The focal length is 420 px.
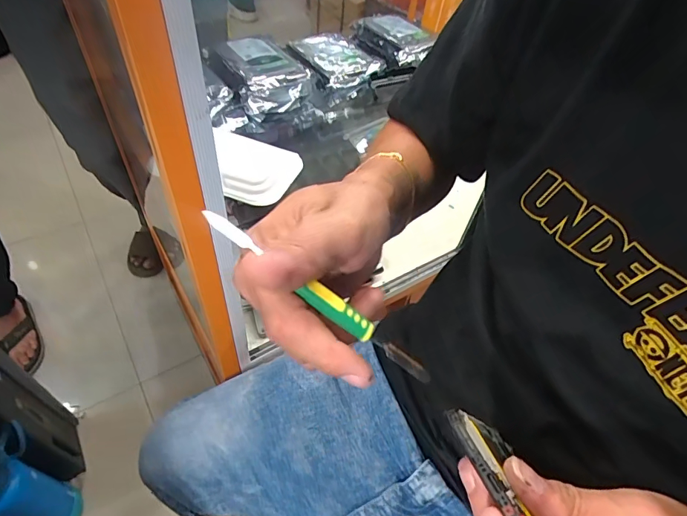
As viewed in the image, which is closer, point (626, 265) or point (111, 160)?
point (626, 265)

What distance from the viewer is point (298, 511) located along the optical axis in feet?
1.349

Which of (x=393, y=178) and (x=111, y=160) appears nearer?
(x=393, y=178)

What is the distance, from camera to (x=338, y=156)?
108.2cm

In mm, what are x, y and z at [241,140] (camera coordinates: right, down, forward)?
(-143, -164, 585)

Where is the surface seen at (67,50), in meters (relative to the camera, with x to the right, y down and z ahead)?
(-0.389, -0.291, 0.588)

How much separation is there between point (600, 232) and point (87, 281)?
118.4 centimetres

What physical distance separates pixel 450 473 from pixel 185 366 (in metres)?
0.832

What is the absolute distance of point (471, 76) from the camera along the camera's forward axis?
28.4cm

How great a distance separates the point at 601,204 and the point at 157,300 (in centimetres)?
111.1

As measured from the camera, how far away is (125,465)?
0.875m

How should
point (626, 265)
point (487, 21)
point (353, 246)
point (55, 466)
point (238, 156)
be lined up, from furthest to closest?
point (55, 466)
point (238, 156)
point (487, 21)
point (626, 265)
point (353, 246)

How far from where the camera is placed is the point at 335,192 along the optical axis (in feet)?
0.681

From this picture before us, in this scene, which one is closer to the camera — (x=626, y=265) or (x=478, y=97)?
(x=626, y=265)

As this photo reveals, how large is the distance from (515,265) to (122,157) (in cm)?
74.5

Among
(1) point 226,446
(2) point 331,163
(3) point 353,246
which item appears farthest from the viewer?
(2) point 331,163

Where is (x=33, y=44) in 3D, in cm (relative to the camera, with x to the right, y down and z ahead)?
(-43.2, -29.7, 58.1)

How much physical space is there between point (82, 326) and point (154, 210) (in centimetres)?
37.4

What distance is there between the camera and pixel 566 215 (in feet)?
0.813

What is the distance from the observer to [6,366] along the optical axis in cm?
67.1

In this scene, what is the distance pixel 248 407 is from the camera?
485 millimetres

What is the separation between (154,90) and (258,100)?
0.753 feet

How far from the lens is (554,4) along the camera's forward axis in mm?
219
